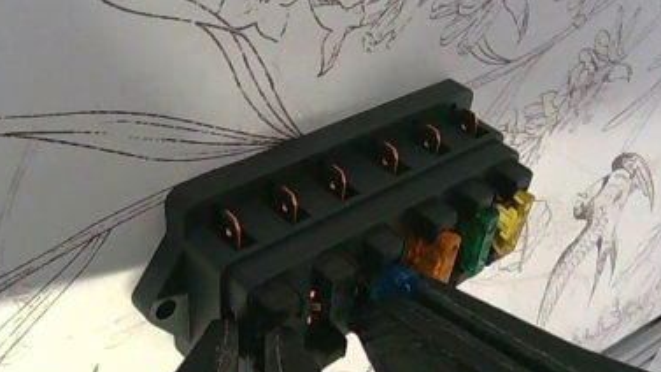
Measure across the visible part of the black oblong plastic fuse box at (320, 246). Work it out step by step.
Actual size ≈ 10.4 cm
Edges: (146, 316), (522, 166)
Apparent size = √((522 − 146)² + (316 − 166)²) = 405 px
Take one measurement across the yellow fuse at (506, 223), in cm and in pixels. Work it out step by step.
Actual size ≈ 1.8 cm
Edges: (496, 252), (519, 191)
Apparent size = √((519 − 496)² + (252 − 191)²) = 65 px
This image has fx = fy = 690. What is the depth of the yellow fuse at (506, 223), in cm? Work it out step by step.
Depth = focal length × actual size / apparent size = 690 × 1.8 / 65 = 19.1 cm
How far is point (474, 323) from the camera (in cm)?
14.4
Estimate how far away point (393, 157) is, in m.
0.167
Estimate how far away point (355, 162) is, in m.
0.166
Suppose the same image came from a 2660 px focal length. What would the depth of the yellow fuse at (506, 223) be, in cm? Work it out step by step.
Depth = focal length × actual size / apparent size = 2660 × 1.8 / 65 = 73.7 cm
